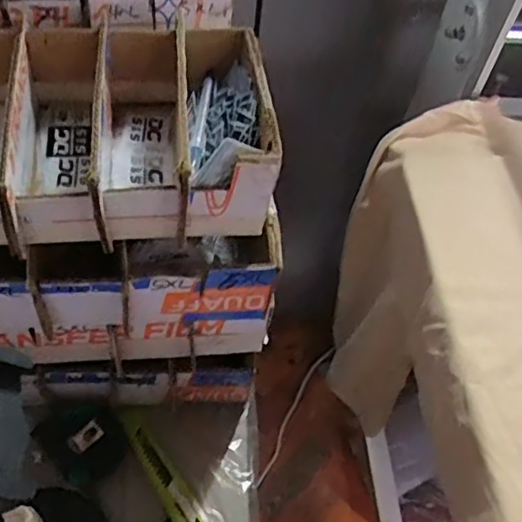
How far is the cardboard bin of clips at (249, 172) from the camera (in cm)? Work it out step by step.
Edges: (234, 27), (234, 235)
Real size: about 15.7 cm
Size in pixels = 235 - 27 = 208 px
Focal length: about 590 px
Depth = focal length * real size / size in pixels = 590 * 15.7 / 208 = 44.5 cm
